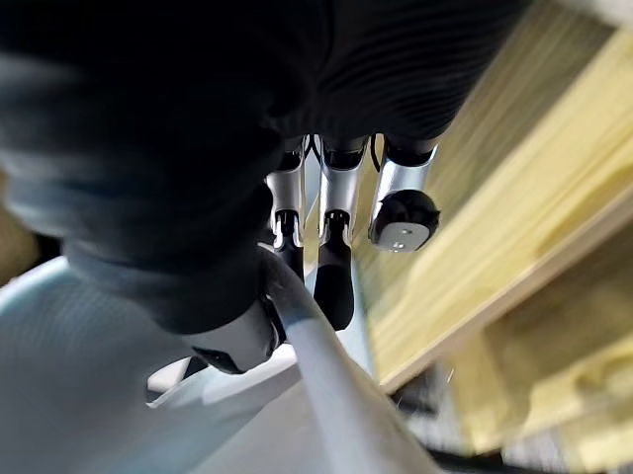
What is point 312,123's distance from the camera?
0.069 metres

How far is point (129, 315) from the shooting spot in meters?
0.083

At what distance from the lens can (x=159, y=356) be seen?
92 mm

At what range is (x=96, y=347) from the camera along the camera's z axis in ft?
0.293

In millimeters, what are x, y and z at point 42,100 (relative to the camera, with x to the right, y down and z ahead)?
(-33, -19, 36)

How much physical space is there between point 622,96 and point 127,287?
0.631ft

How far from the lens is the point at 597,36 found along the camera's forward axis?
0.439 ft

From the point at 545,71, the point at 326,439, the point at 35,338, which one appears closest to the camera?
the point at 326,439

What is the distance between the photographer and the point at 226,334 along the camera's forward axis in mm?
74

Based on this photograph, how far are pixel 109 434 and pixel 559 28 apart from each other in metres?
0.281

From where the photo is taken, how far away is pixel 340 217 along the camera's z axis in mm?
151

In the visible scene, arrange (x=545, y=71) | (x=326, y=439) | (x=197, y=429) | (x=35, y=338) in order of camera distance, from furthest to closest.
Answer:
(x=545, y=71) → (x=197, y=429) → (x=35, y=338) → (x=326, y=439)

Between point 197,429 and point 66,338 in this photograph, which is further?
point 197,429

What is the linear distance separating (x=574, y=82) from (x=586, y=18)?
3.2cm

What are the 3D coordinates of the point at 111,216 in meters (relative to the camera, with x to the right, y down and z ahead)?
(-0.032, -0.005, 0.048)

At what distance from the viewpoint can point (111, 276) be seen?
0.185ft

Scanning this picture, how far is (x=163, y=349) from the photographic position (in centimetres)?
9.0

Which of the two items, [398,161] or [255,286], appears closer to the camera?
[255,286]

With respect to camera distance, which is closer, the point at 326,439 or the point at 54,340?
the point at 326,439

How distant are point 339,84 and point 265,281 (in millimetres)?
53

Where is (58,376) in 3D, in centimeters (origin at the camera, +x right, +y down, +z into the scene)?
(-7.4, 3.8, 8.8)

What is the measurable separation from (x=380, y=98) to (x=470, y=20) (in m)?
0.020

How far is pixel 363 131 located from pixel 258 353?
0.066 metres
